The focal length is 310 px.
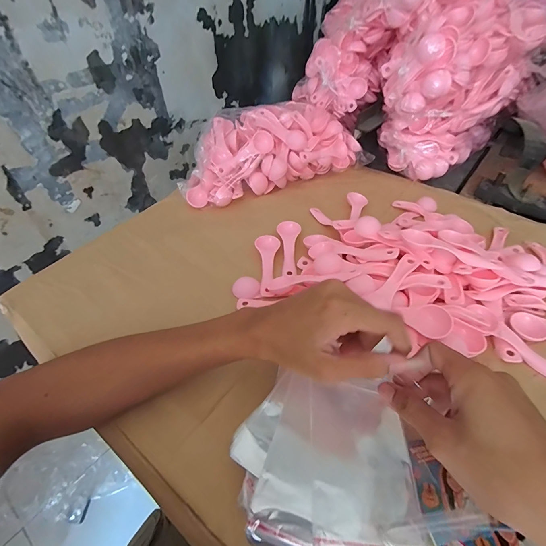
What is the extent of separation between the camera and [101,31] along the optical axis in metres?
0.783

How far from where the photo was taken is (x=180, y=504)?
252 mm

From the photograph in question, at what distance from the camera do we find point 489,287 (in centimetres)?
36.2

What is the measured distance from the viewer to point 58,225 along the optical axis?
0.900 metres

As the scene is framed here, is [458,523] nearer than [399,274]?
Yes

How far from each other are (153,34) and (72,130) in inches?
14.17

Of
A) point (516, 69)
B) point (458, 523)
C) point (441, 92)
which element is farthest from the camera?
point (516, 69)

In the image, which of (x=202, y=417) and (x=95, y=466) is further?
(x=95, y=466)

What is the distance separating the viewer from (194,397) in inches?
11.77

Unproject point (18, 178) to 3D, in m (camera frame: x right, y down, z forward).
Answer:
(-0.636, -0.237, 0.779)

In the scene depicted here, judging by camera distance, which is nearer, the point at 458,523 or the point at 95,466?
the point at 458,523

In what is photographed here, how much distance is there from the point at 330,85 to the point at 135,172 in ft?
2.253

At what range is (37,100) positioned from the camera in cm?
74.4

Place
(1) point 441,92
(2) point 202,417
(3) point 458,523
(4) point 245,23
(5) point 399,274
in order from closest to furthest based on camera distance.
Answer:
1. (3) point 458,523
2. (2) point 202,417
3. (5) point 399,274
4. (1) point 441,92
5. (4) point 245,23

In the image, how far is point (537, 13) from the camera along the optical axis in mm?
505

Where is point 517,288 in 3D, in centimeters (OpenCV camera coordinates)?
(29.1, 1.8, 37.2)

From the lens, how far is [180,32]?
3.060 feet

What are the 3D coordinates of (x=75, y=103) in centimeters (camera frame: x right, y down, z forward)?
(-51.1, -43.7, 80.5)

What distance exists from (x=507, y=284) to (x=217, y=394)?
1.178 ft

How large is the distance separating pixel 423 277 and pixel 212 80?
3.463 feet

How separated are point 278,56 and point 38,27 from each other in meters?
0.856

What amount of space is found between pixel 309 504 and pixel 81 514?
108.5 cm

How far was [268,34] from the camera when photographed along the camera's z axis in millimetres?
1196
